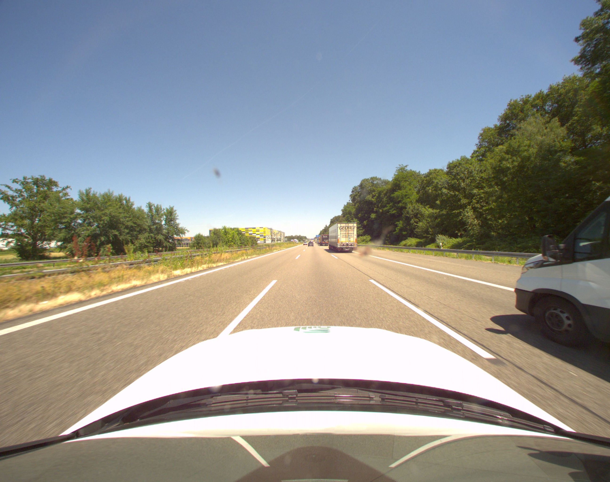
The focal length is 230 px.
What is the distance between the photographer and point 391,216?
253 feet

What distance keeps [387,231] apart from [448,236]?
25461mm

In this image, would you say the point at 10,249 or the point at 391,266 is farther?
the point at 10,249

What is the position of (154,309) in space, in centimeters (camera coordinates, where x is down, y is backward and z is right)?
(158, -523, -354)

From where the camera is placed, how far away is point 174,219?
52.2 m

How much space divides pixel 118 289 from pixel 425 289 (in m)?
9.83

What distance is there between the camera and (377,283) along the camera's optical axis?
812 cm

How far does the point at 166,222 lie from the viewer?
165 feet

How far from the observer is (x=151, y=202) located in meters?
48.1

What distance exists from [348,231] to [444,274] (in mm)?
19169

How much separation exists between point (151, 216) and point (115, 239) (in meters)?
12.8

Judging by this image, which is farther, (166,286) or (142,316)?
(166,286)

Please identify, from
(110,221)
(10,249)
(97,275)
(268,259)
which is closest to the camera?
(97,275)

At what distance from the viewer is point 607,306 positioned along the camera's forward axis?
2.76 m

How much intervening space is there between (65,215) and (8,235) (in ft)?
203

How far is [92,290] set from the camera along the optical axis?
6.86 metres

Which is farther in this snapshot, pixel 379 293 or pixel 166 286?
pixel 166 286

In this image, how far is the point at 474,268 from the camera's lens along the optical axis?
12046mm

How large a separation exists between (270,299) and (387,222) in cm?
7182

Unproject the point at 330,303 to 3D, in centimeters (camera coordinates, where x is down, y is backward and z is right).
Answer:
(152, -555, 51)

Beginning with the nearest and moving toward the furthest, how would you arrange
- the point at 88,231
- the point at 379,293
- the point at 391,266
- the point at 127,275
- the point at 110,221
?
the point at 379,293
the point at 127,275
the point at 391,266
the point at 88,231
the point at 110,221

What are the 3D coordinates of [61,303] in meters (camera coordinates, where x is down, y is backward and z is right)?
(1.60, -5.82, -6.32)

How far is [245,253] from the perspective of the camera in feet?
81.2
